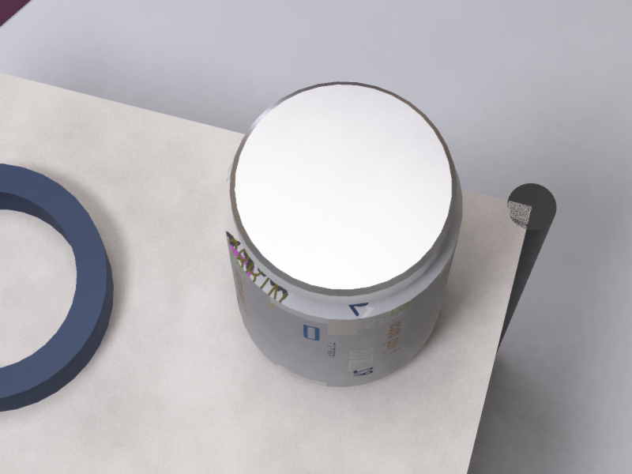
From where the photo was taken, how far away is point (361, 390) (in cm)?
69.9

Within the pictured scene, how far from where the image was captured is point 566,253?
1004 mm

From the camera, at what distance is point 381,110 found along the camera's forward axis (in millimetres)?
591

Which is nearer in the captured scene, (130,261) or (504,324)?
(130,261)

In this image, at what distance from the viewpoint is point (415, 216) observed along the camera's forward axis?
58.0 centimetres

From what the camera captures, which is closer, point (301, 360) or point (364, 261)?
point (364, 261)

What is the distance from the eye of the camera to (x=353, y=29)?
1048 mm

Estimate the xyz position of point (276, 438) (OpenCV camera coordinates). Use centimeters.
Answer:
(-1.6, 8.3, 69.3)

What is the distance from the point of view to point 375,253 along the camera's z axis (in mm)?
576

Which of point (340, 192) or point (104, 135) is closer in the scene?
point (340, 192)

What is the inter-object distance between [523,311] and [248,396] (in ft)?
1.09

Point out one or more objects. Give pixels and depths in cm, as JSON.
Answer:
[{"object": "jar", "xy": [341, 231], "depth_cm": 57.8}]

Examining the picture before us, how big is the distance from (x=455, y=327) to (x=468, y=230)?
0.04 metres

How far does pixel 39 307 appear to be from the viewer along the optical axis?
710 millimetres

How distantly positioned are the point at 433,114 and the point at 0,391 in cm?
43.0

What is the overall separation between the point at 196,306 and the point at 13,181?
0.302 feet

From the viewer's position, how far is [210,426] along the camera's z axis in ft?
2.28

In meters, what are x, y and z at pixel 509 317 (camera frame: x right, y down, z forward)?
(0.099, 0.041, 0.866)
